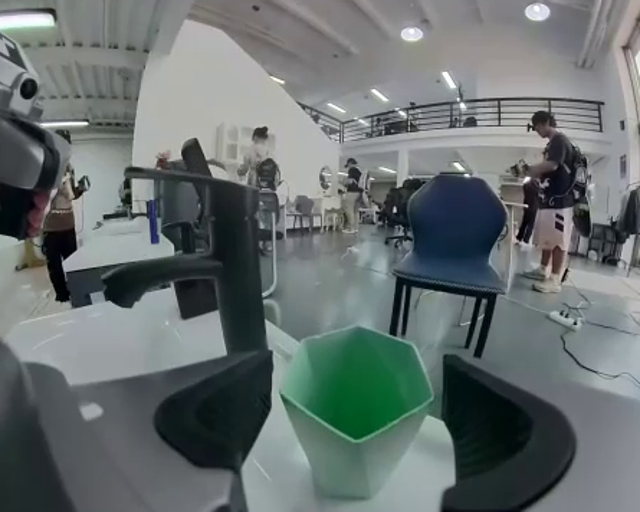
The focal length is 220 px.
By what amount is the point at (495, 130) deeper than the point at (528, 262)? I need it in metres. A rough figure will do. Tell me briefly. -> The point at (495, 130) is farther by 1.4m.
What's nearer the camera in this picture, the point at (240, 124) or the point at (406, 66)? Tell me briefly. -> Looks like the point at (240, 124).
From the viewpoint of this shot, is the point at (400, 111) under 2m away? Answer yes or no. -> no
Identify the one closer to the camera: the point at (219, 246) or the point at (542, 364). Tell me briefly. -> The point at (219, 246), it seems.
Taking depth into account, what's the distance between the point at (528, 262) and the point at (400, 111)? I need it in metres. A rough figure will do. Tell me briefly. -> Best guess: 5.5m.
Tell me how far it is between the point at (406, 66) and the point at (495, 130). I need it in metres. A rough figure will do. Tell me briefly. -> Just about 3.6m.
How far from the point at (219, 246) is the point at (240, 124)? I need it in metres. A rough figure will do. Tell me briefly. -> Around 4.0m, point to point.
